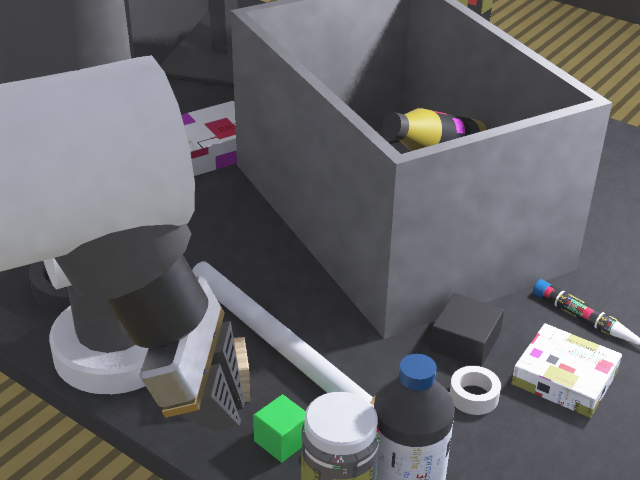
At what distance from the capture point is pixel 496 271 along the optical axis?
110.6 cm

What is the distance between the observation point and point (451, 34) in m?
1.250

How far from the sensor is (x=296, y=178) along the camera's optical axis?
117.2cm

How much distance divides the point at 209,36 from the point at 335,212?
63.7 cm

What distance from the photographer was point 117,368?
987 millimetres

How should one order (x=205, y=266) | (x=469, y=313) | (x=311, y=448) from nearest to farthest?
(x=311, y=448), (x=469, y=313), (x=205, y=266)

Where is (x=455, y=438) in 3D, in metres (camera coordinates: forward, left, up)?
(0.967, -0.129, -0.189)

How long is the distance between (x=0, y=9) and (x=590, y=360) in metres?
0.680

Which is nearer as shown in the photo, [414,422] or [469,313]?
[414,422]

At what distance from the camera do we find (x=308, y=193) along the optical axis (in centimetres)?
115.2

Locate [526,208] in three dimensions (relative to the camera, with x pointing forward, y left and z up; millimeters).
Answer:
(1071, -218, 33)

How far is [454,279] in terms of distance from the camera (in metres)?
1.079

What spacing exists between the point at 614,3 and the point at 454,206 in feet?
10.001

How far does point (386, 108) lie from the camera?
1396mm

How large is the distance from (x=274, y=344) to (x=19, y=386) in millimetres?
1355

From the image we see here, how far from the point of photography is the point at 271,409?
942mm

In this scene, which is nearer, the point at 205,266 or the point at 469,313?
the point at 469,313
